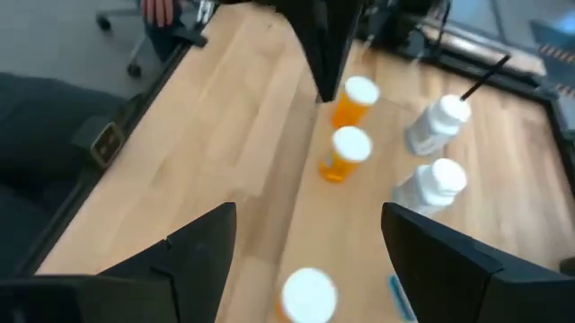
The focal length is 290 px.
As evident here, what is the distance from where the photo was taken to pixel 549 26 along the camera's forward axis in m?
2.844

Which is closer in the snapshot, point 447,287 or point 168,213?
point 447,287

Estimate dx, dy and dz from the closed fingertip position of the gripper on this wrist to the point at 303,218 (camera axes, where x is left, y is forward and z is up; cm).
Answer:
(-0.8, 22.6, -4.5)

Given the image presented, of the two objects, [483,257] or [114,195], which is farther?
[114,195]

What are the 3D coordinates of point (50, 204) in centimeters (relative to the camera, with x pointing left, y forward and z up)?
(27.1, 32.8, -4.6)

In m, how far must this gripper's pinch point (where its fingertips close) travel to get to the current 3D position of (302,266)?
0.218

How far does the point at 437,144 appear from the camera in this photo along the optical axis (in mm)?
404

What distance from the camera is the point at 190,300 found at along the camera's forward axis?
0.066 m

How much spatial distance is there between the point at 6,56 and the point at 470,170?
77.27 inches

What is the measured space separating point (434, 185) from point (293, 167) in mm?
185

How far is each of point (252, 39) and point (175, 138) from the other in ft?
0.869

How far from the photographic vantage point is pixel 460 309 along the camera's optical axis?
6.6 centimetres

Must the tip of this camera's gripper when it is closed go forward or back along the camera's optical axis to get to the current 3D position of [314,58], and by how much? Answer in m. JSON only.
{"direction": "forward", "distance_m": 0.081}

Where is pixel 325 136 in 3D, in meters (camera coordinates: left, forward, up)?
(-0.054, 0.404, 0.038)

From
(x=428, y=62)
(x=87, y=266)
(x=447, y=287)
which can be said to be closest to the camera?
(x=447, y=287)

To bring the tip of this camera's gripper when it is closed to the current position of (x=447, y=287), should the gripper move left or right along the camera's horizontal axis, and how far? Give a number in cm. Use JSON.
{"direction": "right", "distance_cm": 2.9}

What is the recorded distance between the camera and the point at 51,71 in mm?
1392

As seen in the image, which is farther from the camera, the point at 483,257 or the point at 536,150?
the point at 536,150

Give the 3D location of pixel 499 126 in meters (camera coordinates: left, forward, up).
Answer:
(-0.431, 0.580, 0.077)

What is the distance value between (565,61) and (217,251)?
3656mm

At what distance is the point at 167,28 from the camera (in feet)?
1.692

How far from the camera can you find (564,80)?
2.415 m

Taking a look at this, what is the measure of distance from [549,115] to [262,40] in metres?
0.636

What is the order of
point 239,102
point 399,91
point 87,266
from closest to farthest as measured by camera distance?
point 87,266
point 239,102
point 399,91

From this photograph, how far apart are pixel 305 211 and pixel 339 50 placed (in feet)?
0.661

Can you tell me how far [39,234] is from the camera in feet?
0.987

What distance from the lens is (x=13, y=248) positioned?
29.5 cm
